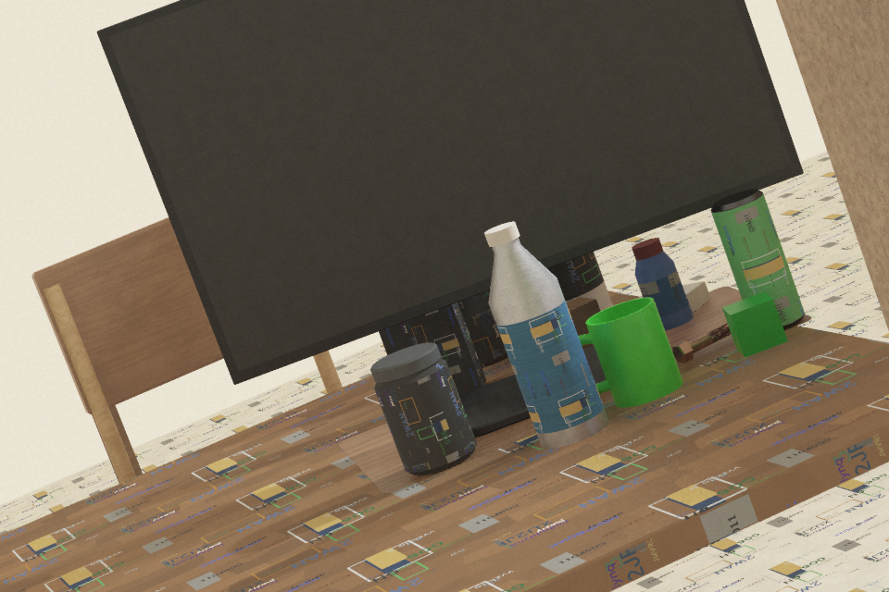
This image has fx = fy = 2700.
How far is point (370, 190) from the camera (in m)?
2.658
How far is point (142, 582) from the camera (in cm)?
255.0
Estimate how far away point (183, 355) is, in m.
4.452
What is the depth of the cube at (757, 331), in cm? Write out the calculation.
Actual span ≈ 5.3 cm
Edge pixels: (745, 298), (764, 349)
Span in pixels = √((764 - 745)² + (349 - 298)²) = 54 px
Distance = focal length × actual span / span in pixels = 2700 × 5.3 / 54 = 265.0 cm
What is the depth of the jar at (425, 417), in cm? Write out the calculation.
Actual span ≈ 12.1 cm
Edge pixels: (400, 349), (445, 468)
Span in pixels = √((445 - 400)² + (468 - 349)²) = 127 px
Distance = focal length × actual span / span in pixels = 2700 × 12.1 / 127 = 257.2 cm
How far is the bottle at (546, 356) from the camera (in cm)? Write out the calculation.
Actual span ≈ 21.1 cm
Edge pixels: (499, 226), (577, 441)
Span in pixels = √((577 - 499)² + (441 - 226)²) = 229 px
Distance = focal length × actual span / span in pixels = 2700 × 21.1 / 229 = 248.8 cm
